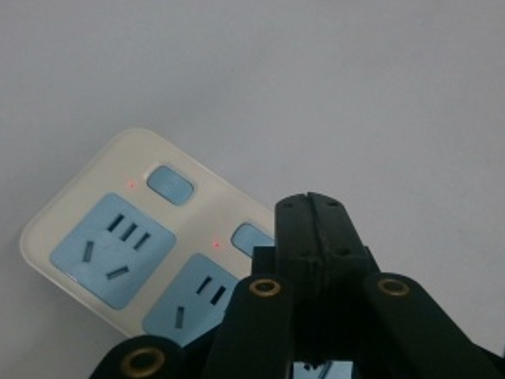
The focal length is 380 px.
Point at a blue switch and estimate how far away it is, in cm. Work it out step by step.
Pixel: (168, 184)
Edges: (152, 172), (187, 197)
Size in the image = sqrt((187 - 152)^2 + (197 - 172)^2) = 43 px
True size: about 1.8 cm
Depth = focal length * true size / size in the image = 380 * 1.8 / 43 = 15.9 cm
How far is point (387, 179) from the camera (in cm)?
20.9
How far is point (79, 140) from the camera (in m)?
0.187
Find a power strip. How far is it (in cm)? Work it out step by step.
Pixel: (144, 238)
Edges: (96, 312), (198, 164)
Size in the image = sqrt((198 - 96)^2 + (312 - 164)^2) = 180 px
True size: about 6.9 cm
Depth = focal length * true size / size in the image = 380 * 6.9 / 180 = 14.6 cm
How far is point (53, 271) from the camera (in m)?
0.136
